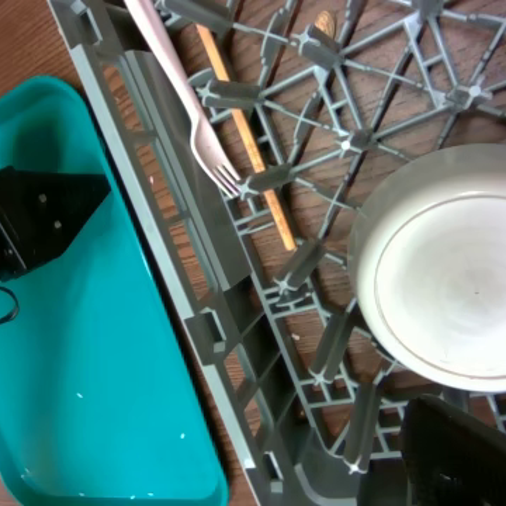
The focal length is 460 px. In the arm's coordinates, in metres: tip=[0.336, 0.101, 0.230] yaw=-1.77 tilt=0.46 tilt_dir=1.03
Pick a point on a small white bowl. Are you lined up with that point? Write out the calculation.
Small white bowl: at (488, 259)
Going straight down, the gripper lands at: (342, 217)
Error right in the picture ≈ 0.069 m
Error up in the picture ≈ 0.006 m, after correcting for the viewing angle (in raw pixels, the point is below the landing spot)
Picture right, in the arm's axes = (cos(yaw), sin(yaw)) = (cos(-1.77), sin(-1.77)) = (-0.198, -0.980)
Picture up, in the arm's axes = (-sin(yaw), cos(yaw)) = (0.980, -0.198)
Move = error right × picture right + error up × picture up = 0.069 × (-0.198, -0.980) + 0.006 × (0.980, -0.198) = (-0.008, -0.069) m
Target = tip + move = (0.336, 0.101) + (-0.008, -0.069) = (0.328, 0.032) m
Length of the move = √((-0.008)² + (-0.069)²) = 0.069 m
Lined up (within 0.02 m)? 0.069 ≥ 0.02, so no
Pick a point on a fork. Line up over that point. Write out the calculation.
Fork: at (210, 153)
Going straight down, the gripper lands at: (342, 217)
Error right in the picture ≈ -0.086 m
Error up in the picture ≈ 0.038 m
Picture right, in the arm's axes = (cos(yaw), sin(yaw)) = (cos(-1.77), sin(-1.77)) = (-0.198, -0.980)
Picture up, in the arm's axes = (-sin(yaw), cos(yaw)) = (0.980, -0.198)
Move = error right × picture right + error up × picture up = -0.086 × (-0.198, -0.980) + 0.038 × (0.980, -0.198) = (0.054, 0.077) m
Target = tip + move = (0.336, 0.101) + (0.054, 0.077) = (0.390, 0.178) m
Length of the move = √(0.054² + 0.077²) = 0.094 m
Lined up already (within 0.02 m)? 0.094 ≥ 0.02, so no
